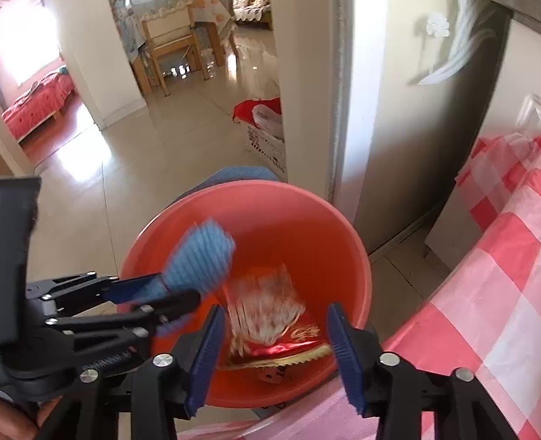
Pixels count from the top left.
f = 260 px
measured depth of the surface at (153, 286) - 188 mm
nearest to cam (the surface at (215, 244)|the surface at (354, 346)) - the surface at (354, 346)
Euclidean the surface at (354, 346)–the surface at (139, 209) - 1149 mm
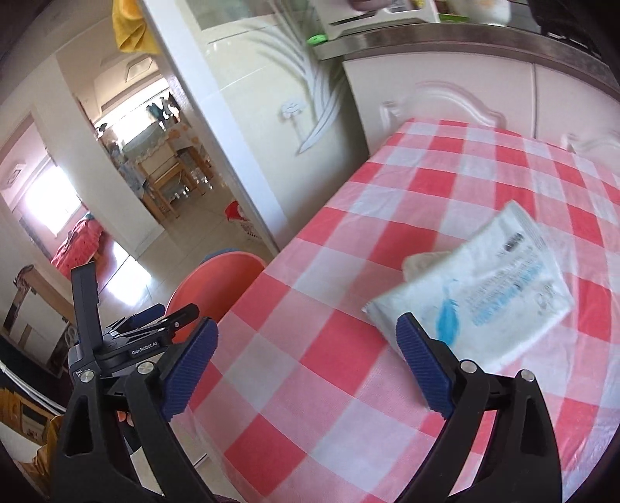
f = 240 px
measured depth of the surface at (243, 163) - 407 mm
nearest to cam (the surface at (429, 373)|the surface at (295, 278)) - the surface at (429, 373)
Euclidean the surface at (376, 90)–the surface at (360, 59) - 80 mm
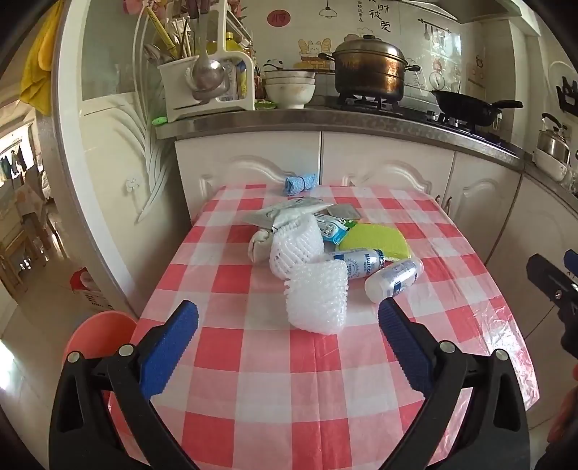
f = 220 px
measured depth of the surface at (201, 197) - 624 mm
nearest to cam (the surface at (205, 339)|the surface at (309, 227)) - the surface at (205, 339)
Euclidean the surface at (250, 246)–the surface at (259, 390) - 203 mm
